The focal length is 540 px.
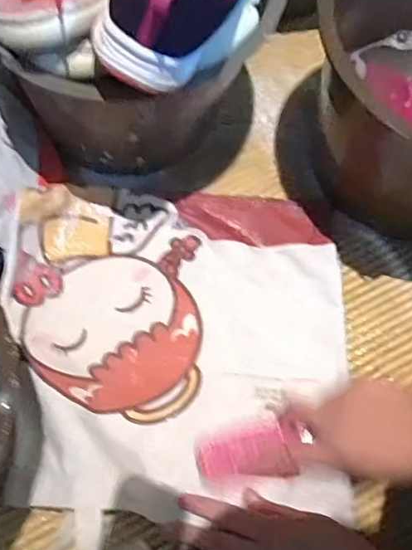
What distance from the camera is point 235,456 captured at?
0.459 metres

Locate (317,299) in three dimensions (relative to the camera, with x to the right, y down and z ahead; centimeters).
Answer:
(10.5, 2.6, 55.3)

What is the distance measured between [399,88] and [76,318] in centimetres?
39.7

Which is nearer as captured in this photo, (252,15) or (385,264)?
(252,15)

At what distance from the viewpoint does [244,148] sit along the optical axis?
2.043 feet

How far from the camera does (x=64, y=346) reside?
1.651 feet

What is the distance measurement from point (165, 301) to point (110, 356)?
0.079 m

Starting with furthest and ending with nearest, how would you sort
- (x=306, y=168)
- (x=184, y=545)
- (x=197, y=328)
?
(x=306, y=168) > (x=197, y=328) > (x=184, y=545)

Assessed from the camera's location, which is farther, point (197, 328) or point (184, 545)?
point (197, 328)

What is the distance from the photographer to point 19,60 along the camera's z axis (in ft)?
1.373

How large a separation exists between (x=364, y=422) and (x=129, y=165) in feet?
1.088

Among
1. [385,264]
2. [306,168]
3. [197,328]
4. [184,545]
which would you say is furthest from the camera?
[306,168]

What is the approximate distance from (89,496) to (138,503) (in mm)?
44

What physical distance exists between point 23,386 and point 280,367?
0.243 meters

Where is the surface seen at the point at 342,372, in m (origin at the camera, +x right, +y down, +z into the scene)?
(0.124, 0.093, 0.525)

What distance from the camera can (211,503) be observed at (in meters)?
0.455

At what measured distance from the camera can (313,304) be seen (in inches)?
21.68

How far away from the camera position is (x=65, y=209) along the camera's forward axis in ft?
1.809

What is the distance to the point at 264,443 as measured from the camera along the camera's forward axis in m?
0.466

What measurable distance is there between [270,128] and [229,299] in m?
0.214

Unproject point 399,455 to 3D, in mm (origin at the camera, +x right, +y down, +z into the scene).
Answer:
(144, 139, 431)

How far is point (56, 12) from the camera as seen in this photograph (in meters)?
0.390

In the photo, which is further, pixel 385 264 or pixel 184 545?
pixel 385 264
